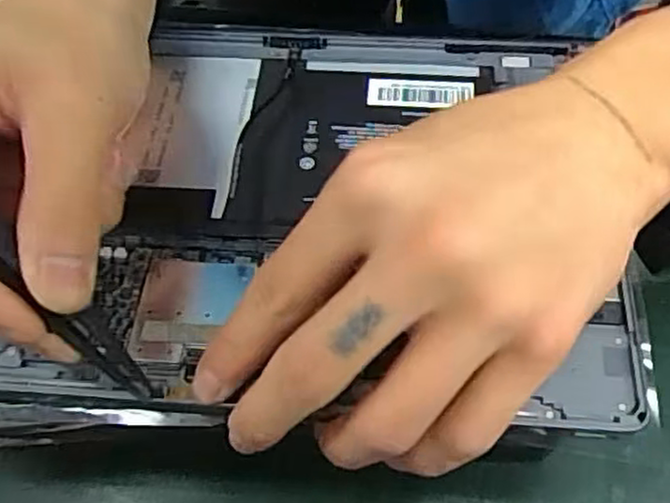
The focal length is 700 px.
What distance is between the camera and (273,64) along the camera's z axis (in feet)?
0.99

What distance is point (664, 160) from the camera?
20.2cm

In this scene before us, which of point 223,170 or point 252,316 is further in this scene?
point 223,170

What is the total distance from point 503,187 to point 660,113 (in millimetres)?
61

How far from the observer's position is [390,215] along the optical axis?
0.18 meters

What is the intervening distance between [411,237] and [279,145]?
4.72 inches

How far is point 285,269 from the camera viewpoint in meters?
0.20

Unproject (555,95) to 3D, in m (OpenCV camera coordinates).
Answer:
(0.066, -0.047, 0.207)

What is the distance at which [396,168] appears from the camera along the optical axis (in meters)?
0.18

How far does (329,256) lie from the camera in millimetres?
191

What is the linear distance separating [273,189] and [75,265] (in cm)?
9.0

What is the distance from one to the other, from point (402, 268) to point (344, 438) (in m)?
0.06

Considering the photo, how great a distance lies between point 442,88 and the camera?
0.29m

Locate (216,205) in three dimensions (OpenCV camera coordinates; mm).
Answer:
(-44, -17, 263)

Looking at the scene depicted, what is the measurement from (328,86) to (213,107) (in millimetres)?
49

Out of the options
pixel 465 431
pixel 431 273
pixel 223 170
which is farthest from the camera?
pixel 223 170

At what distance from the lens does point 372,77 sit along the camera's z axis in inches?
11.51

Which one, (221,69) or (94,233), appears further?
(221,69)

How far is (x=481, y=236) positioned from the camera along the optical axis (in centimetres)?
17.2

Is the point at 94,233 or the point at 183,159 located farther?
the point at 183,159

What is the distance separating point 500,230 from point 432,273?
2.1 cm

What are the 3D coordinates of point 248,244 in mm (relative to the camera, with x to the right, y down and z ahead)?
(-31, -3, 254)

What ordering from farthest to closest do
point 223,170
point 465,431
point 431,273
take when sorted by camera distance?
point 223,170
point 465,431
point 431,273
